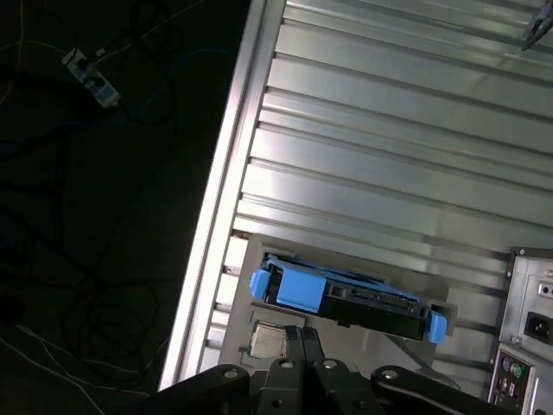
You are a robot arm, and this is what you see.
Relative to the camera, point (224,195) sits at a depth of 37.0 centimetres.
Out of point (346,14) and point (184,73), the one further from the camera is point (184,73).
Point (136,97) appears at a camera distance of 119.5 centimetres.
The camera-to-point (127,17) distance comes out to 120.6 centimetres.
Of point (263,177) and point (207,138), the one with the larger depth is point (207,138).
